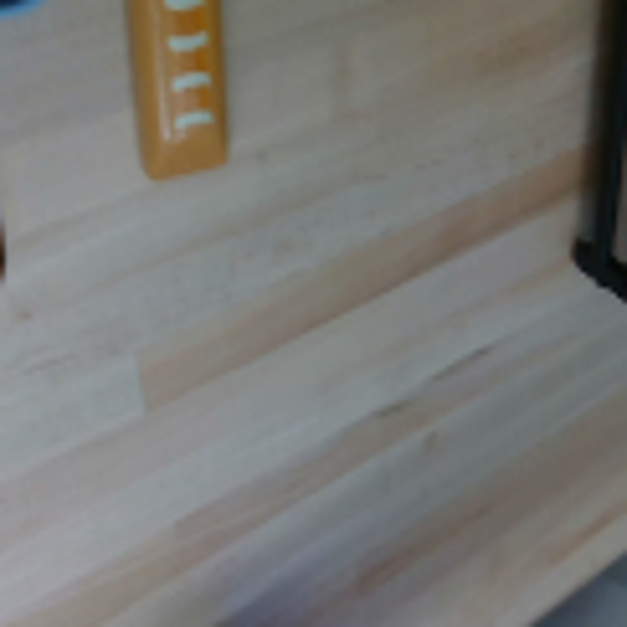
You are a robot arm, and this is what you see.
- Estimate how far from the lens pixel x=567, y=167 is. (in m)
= 0.525
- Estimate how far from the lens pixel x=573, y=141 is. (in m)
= 0.520
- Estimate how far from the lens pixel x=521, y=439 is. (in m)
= 0.594
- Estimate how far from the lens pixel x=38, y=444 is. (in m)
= 0.388
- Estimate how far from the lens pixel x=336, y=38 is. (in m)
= 0.403
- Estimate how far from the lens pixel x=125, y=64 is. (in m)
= 0.352
